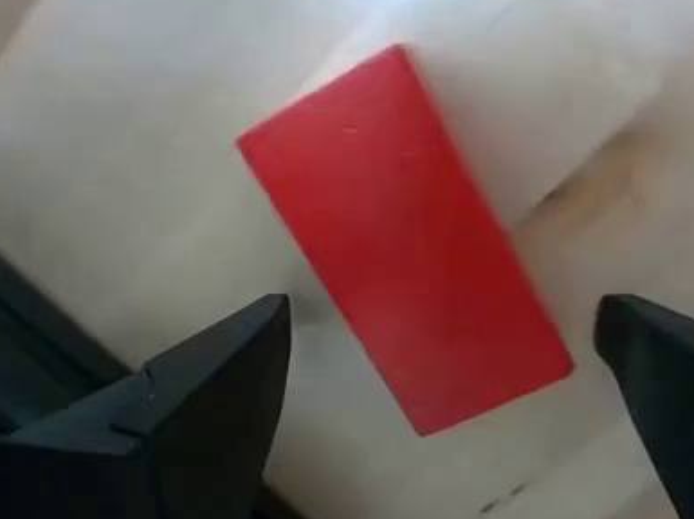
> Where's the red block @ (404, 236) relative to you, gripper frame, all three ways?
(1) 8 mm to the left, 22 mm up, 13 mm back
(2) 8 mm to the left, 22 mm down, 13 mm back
1
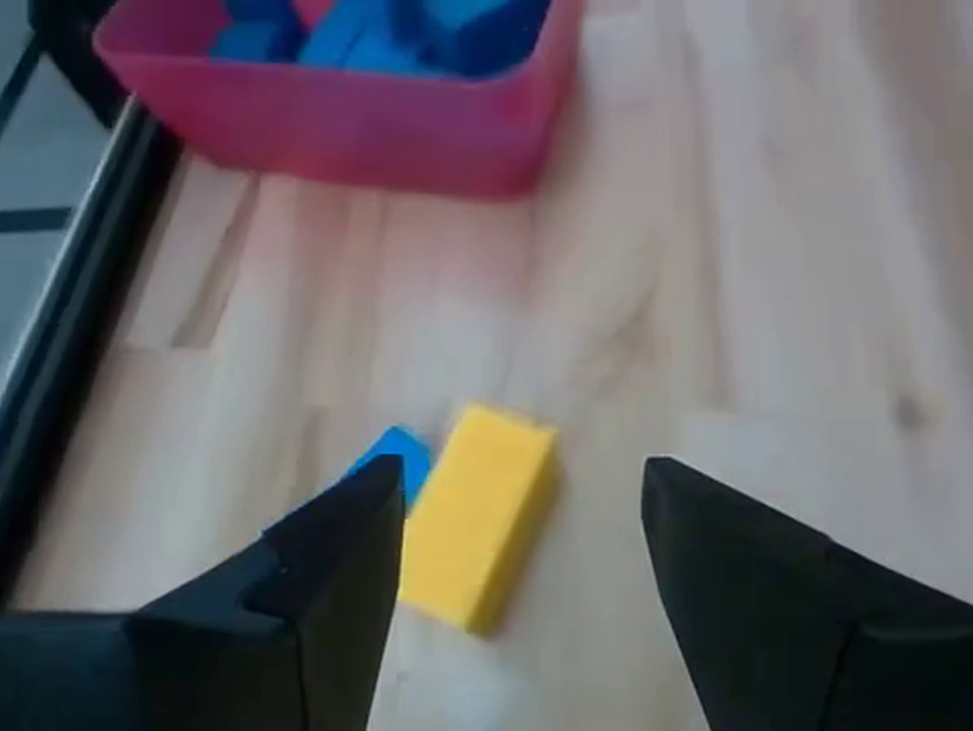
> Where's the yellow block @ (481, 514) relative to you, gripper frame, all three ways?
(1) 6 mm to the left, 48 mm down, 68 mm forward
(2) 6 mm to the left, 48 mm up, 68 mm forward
1
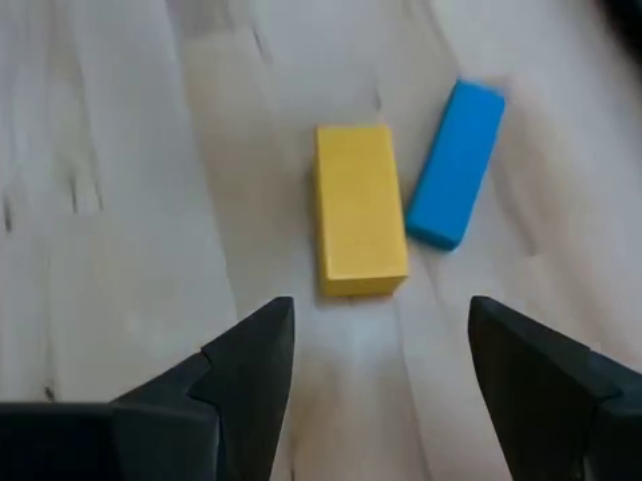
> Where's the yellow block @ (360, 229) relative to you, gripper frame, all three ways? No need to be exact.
5 mm to the left, 6 mm up, 53 mm forward.
